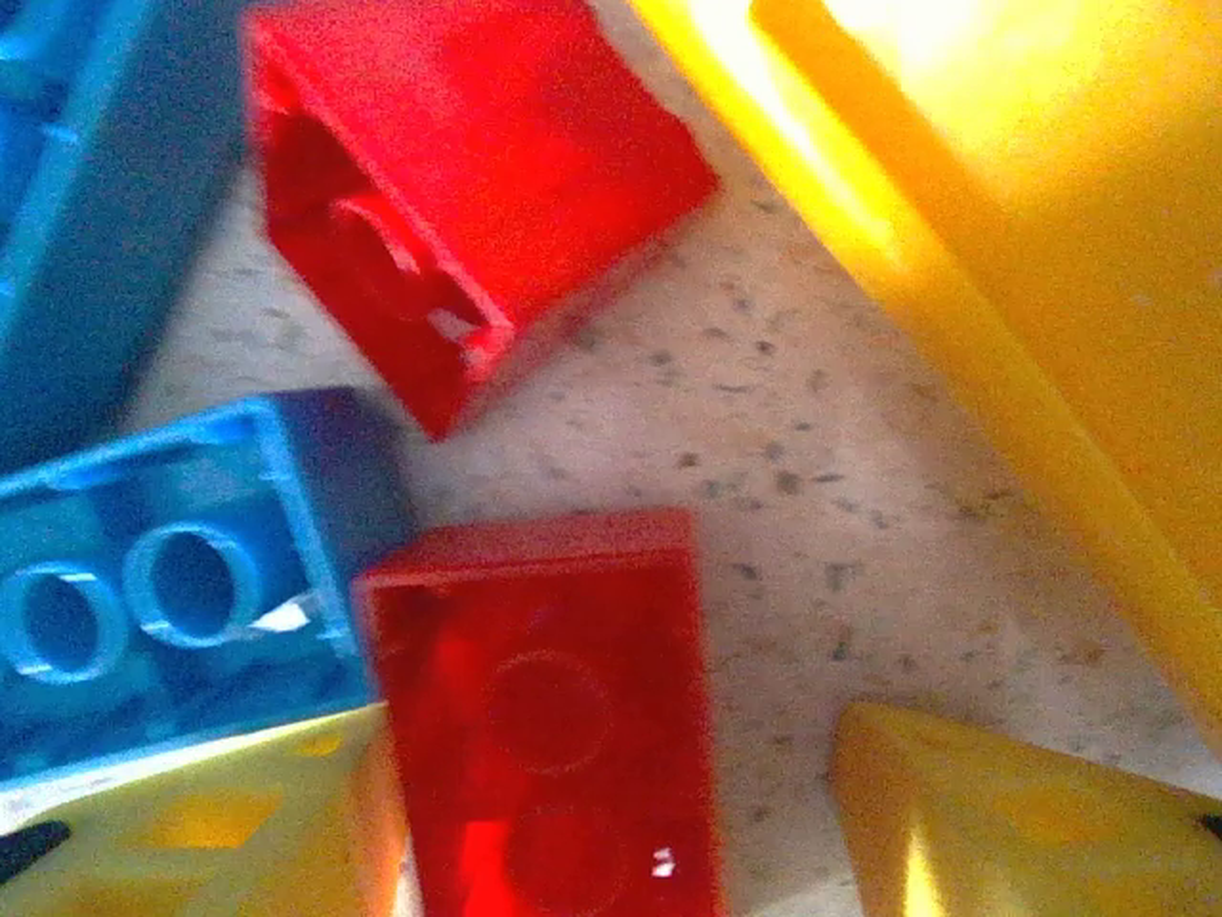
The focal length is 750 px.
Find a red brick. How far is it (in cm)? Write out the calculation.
Position in the image: (545, 709)
Endpoints: (392, 737), (708, 709)
Size in pixels = √((708 - 392)² + (737 - 709)²) = 317 px
Actual size ≈ 3.1 cm
Distance from the camera = focal length · actual size / size in pixels = 750 · 3.1 / 317 = 7.3 cm
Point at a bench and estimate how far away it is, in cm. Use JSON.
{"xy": [841, 497], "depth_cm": 8.7}
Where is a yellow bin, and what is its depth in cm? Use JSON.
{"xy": [1070, 287], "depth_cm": 7.5}
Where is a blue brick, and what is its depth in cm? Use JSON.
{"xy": [174, 595], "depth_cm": 7.6}
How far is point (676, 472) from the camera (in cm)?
8.9
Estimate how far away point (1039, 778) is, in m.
0.07
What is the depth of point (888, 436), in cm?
8.6
